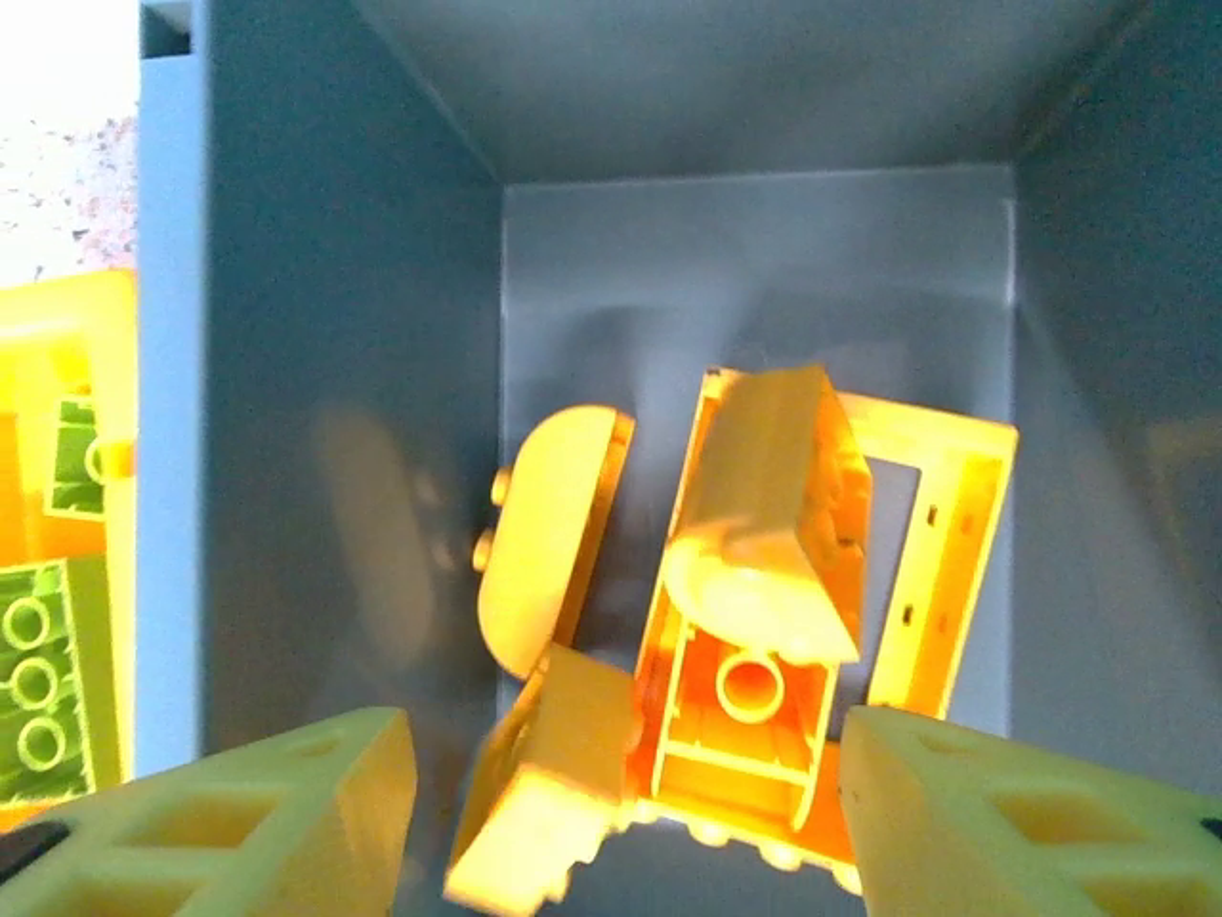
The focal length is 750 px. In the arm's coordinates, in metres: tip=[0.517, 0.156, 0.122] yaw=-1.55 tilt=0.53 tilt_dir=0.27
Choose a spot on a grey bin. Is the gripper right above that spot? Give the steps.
Grey bin: at (434, 224)
Where the gripper would land: (666, 650)
Gap right in the image ≈ -0.047 m
Gap up in the image ≈ 0.088 m
Image right, in the arm's axes = (cos(yaw), sin(yaw)) = (cos(-1.55), sin(-1.55)) = (0.021, -1.000)
Image up, in the arm's axes = (-sin(yaw), cos(yaw)) = (1.000, 0.021)
Move = gap right · image right + gap up · image up = -0.047 · (0.021, -1.000) + 0.088 · (1.000, 0.021) = (0.087, 0.049) m
New position = tip + move = (0.517, 0.156) + (0.087, 0.049) = (0.604, 0.205) m
Distance to move = √(0.087² + 0.049²) = 0.100 m
Lined up (within 0.02 m)? 0.100 ≥ 0.02, so no
